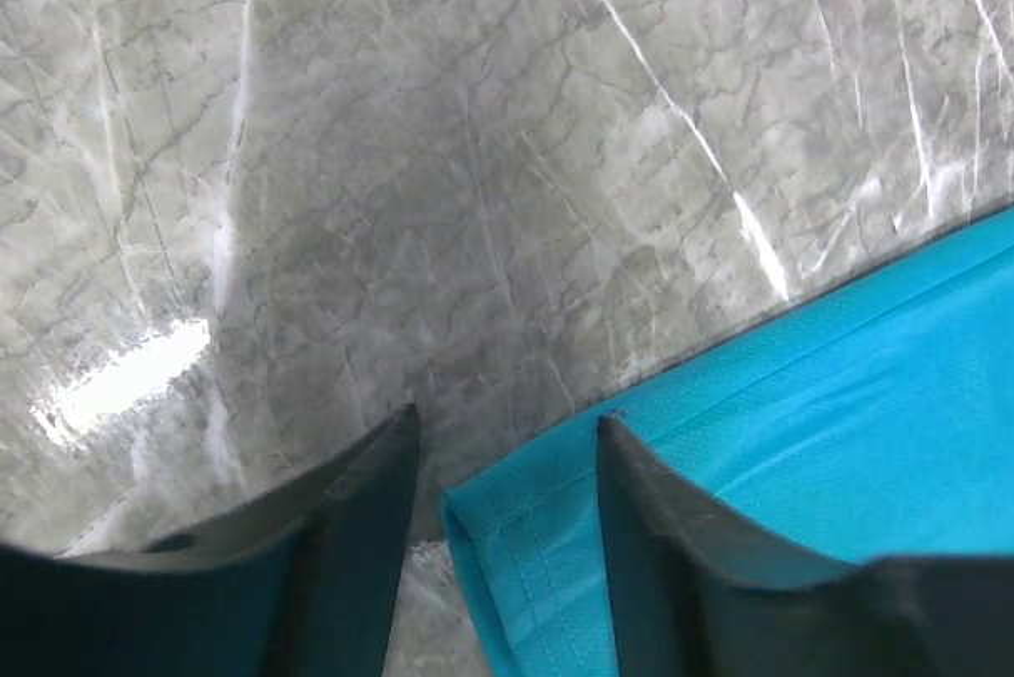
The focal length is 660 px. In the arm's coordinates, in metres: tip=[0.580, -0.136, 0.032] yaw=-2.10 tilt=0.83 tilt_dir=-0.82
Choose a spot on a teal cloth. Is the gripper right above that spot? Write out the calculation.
Teal cloth: pixel (892, 417)
Where the gripper would land: (493, 417)
Gap right in the image ≈ 0.126 m
Gap up in the image ≈ -0.006 m
Image right, in the arm's axes = (cos(yaw), sin(yaw)) = (cos(-2.10), sin(-2.10)) = (-0.505, -0.863)
Image up, in the arm's axes = (-sin(yaw), cos(yaw)) = (0.863, -0.505)
Move = gap right × image right + gap up × image up = 0.126 × (-0.505, -0.863) + (-0.006) × (0.863, -0.505) = (-0.069, -0.106) m
Target = tip + move = (0.580, -0.136) + (-0.069, -0.106) = (0.511, -0.242) m
Length of the move = √((-0.069)² + (-0.106)²) = 0.126 m
Lined up (within 0.02 m)? 0.126 ≥ 0.02, so no
